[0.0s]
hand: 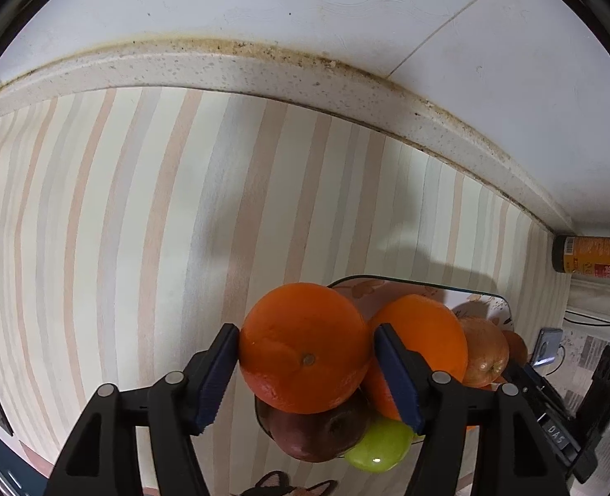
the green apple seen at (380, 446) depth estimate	0.13 m.
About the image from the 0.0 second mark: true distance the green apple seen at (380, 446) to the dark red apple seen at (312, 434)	0.06 m.
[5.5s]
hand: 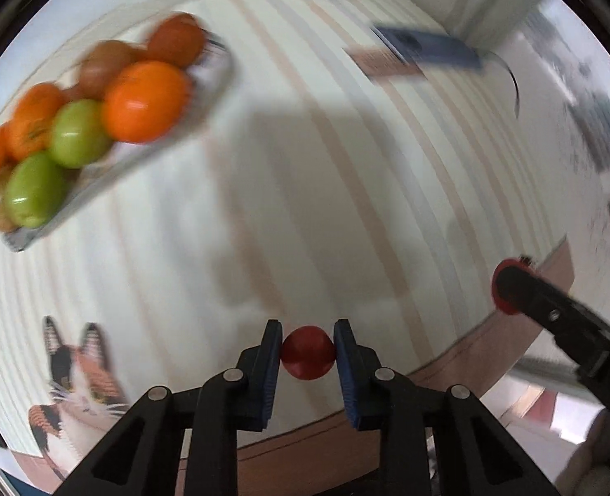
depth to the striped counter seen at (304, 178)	0.17 m.
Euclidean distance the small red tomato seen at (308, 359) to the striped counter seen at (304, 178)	0.12 m.
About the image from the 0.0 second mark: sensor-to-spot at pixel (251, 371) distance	0.09 m.
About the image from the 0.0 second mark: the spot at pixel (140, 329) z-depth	0.15 m.
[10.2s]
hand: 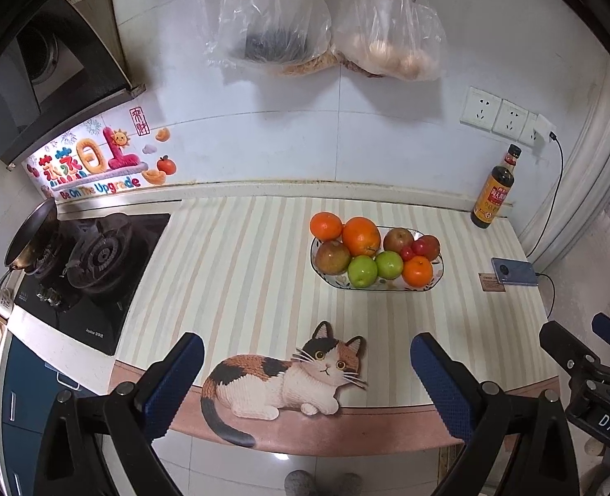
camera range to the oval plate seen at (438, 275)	0.45 m.
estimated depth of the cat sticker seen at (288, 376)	0.37 m.
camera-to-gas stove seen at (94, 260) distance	0.50 m.
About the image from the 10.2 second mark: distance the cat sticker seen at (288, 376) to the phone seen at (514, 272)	0.58 m.
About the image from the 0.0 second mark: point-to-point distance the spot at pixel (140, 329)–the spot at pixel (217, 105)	0.17 m.
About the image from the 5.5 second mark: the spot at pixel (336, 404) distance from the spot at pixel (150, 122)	0.22 m.
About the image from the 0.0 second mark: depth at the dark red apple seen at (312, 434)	0.11 m.
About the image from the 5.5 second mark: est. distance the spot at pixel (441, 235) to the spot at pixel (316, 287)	0.10 m.
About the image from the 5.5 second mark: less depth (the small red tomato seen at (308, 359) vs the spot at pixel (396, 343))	The small red tomato seen at (308, 359).
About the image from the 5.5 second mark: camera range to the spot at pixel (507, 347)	0.17 m.
